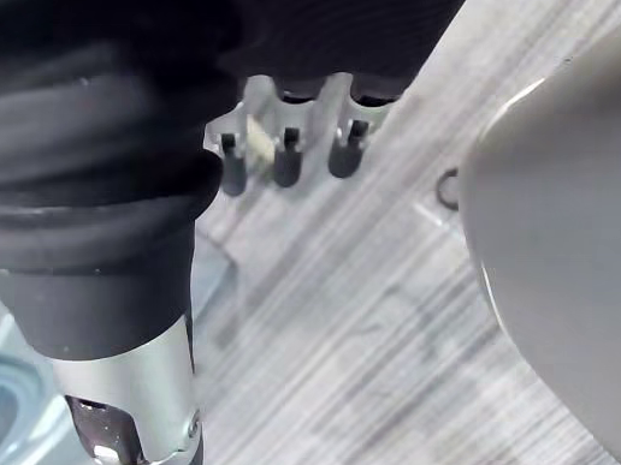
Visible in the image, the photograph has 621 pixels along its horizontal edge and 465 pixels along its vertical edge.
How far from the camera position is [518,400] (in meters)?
0.560

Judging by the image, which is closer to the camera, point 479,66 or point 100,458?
point 100,458

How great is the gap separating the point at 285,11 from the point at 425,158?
0.566 meters

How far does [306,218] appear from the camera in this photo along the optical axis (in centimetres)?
63.7

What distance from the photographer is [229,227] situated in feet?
2.213

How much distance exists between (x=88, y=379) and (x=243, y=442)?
0.715m

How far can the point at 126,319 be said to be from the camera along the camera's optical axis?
0.060 meters

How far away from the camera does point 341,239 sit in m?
0.622

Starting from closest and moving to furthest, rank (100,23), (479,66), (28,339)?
1. (100,23)
2. (28,339)
3. (479,66)

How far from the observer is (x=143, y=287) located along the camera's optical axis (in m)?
0.059

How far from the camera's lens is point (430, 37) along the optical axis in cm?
7.8

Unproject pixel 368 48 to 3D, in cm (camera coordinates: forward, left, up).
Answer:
(7.2, -1.1, 3.6)

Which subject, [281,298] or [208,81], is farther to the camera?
[281,298]

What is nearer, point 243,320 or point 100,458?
point 100,458

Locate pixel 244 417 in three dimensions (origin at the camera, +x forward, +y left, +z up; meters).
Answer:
(0.670, 0.122, -0.342)

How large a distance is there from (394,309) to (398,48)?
1.847 feet

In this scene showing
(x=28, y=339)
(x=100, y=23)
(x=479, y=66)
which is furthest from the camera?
(x=479, y=66)

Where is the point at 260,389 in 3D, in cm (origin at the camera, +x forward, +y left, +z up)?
(66.2, 9.2, -28.7)

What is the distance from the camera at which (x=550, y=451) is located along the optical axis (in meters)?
0.548

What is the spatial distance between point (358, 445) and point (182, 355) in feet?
2.100

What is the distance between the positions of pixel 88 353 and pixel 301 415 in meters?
0.654

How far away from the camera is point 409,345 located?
23.51 inches

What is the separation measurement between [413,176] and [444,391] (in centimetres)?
33.5
